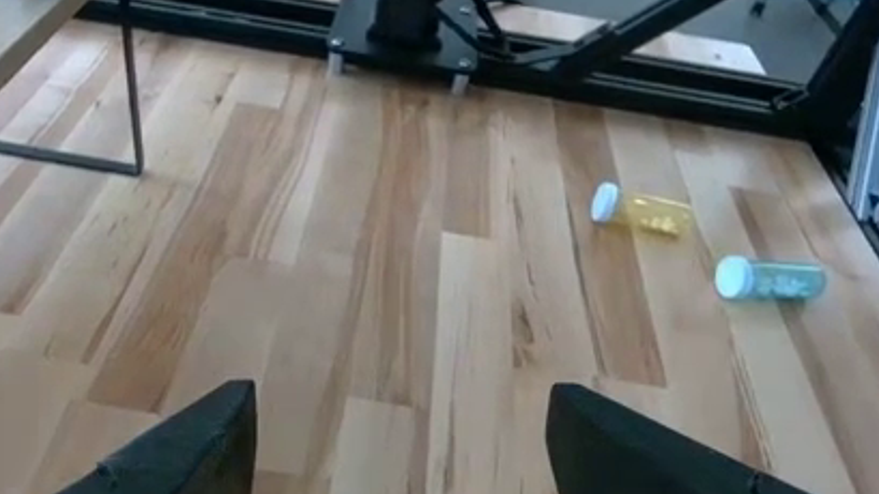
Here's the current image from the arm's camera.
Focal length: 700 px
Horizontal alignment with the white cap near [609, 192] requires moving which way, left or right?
Pretty sure it's right.
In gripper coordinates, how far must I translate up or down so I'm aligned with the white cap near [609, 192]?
Move 4.0 cm down.
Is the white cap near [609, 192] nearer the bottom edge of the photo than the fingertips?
No.
